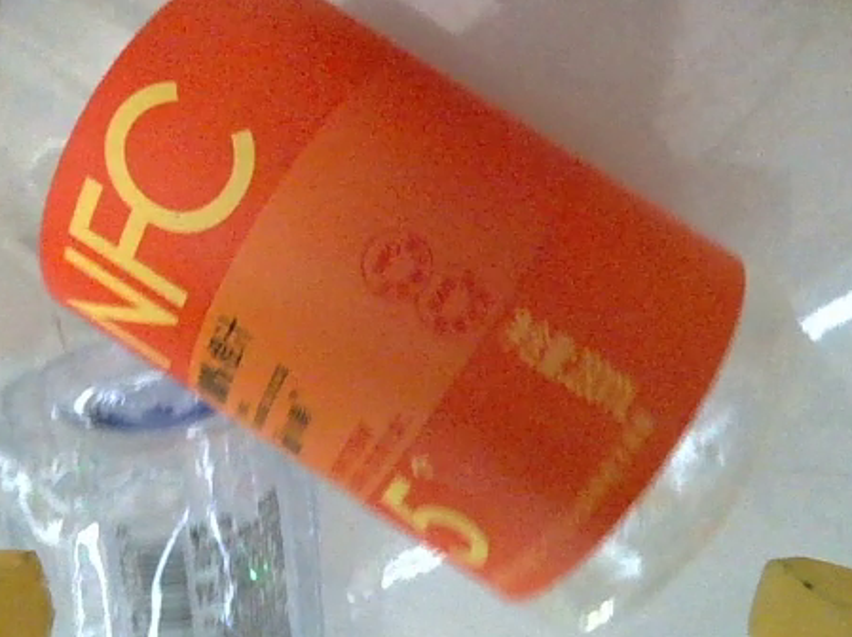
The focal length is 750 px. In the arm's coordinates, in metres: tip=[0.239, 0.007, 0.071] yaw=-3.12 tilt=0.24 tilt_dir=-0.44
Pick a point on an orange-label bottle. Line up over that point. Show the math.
Orange-label bottle: pixel (255, 146)
Spot straight below the gripper: (461, 392)
Offset right in the image ~ -0.017 m
Offset up in the image ~ 0.053 m
Image right, in the arm's axes = (cos(yaw), sin(yaw)) = (cos(-3.12), sin(-3.12)) = (-1.000, -0.022)
Image up, in the arm's axes = (-sin(yaw), cos(yaw)) = (0.022, -1.000)
Move = offset right * image right + offset up * image up = -0.017 * (-1.000, -0.022) + 0.053 * (0.022, -1.000) = (0.018, -0.053) m
New position = tip + move = (0.239, 0.007) + (0.018, -0.053) = (0.257, -0.046) m
Distance to move = sqrt(0.018**2 + (-0.053)**2) = 0.056 m
Lined up already (within 0.02 m)? 0.056 >= 0.02, so no
